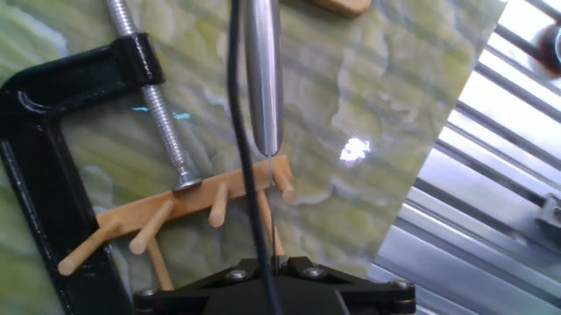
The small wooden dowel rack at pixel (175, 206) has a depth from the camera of 30.8 centimetres.
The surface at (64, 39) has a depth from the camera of 30.4 centimetres.
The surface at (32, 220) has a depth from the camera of 29.3 centimetres.
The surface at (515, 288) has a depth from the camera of 38.2 centimetres.
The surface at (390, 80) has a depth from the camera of 34.4 centimetres.
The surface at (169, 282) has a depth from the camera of 32.1 centimetres.
